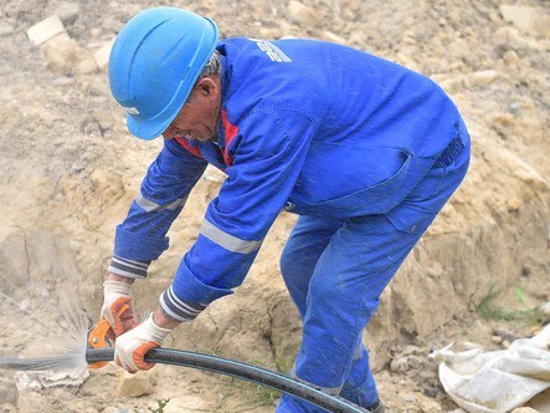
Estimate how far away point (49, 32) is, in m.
6.12
